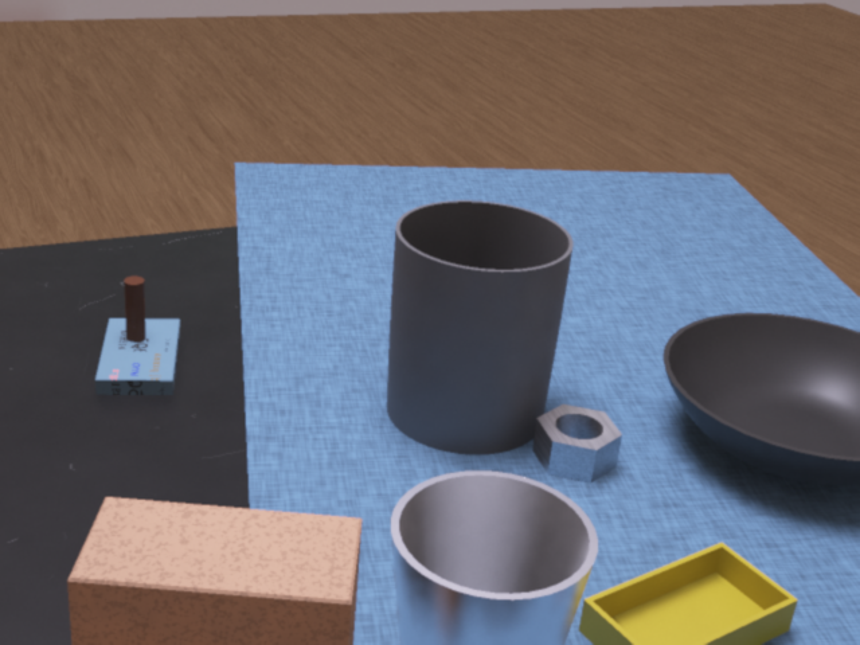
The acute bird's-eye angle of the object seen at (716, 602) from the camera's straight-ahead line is 54°.
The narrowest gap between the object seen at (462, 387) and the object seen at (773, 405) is 5.9 cm.
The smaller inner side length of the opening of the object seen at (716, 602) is 4.0 cm.
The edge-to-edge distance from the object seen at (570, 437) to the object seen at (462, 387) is 0.6 cm.
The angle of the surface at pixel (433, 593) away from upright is 8°.
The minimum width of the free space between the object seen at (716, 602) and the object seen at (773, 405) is 6.2 cm.
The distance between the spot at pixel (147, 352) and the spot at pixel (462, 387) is 18.9 cm.
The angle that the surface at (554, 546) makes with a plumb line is 8°.
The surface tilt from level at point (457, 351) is 89°.
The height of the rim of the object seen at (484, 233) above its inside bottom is 10.2 cm.
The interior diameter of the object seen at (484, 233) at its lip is 8.7 cm.
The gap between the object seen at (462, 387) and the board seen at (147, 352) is 11.6 cm.
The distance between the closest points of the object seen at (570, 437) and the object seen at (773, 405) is 3.7 cm.
